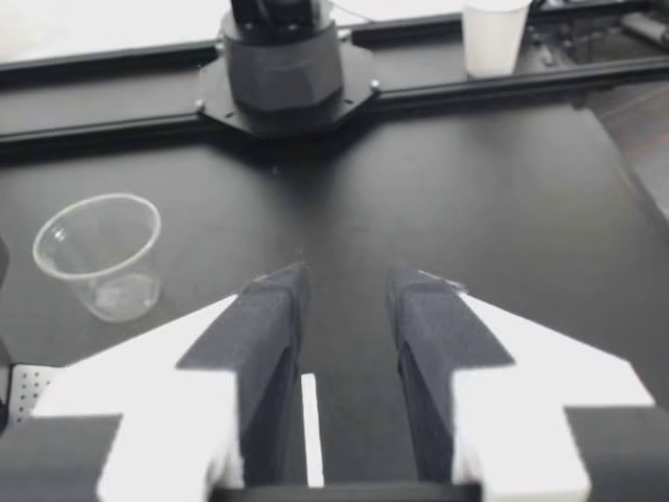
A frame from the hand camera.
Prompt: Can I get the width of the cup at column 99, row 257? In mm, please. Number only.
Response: 83

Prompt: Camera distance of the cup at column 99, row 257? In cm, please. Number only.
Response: 55.3

